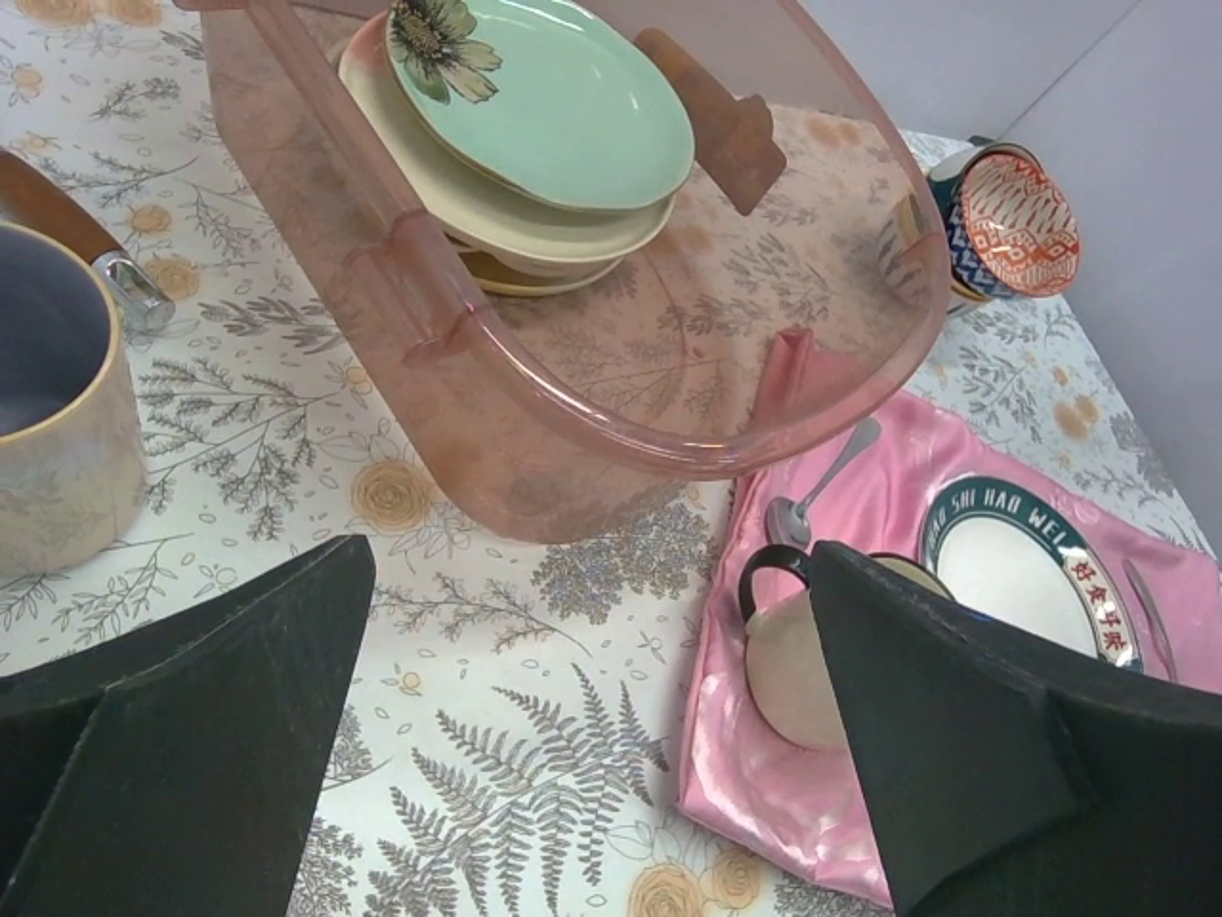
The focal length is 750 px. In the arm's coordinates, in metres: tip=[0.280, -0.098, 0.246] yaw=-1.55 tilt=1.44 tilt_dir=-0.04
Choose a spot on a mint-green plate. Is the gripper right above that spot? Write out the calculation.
Mint-green plate: at (527, 86)
Going straight down, the gripper lands at: (379, 750)
Gap right in the image ≈ 0.015 m
Gap up in the image ≈ 0.375 m
Image right, in the arm's axes = (cos(yaw), sin(yaw)) = (cos(-1.55), sin(-1.55)) = (0.021, -1.000)
Image up, in the arm's axes = (-sin(yaw), cos(yaw)) = (1.000, 0.021)
Move = gap right × image right + gap up × image up = 0.015 × (0.021, -1.000) + 0.375 × (1.000, 0.021) = (0.375, -0.007) m
Goal = tip + move = (0.280, -0.098) + (0.375, -0.007) = (0.655, -0.105) m
Length of the move = √(0.375² + (-0.007)²) = 0.375 m
Lined up (within 0.02 m)? 0.375 ≥ 0.02, so no
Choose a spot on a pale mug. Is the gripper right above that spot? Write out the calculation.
Pale mug: at (69, 421)
Going straight down, the gripper lands at: (379, 750)
Gap right in the image ≈ -0.126 m
Gap up in the image ≈ 0.067 m
Image right, in the arm's axes = (cos(yaw), sin(yaw)) = (cos(-1.55), sin(-1.55)) = (0.021, -1.000)
Image up, in the arm's axes = (-sin(yaw), cos(yaw)) = (1.000, 0.021)
Move = gap right × image right + gap up × image up = -0.126 × (0.021, -1.000) + 0.067 × (1.000, 0.021) = (0.064, 0.127) m
Goal = tip + move = (0.280, -0.098) + (0.064, 0.127) = (0.344, 0.029) m
Length of the move = √(0.064² + 0.127²) = 0.142 m
Lined up (within 0.02 m)? 0.142 ≥ 0.02, so no
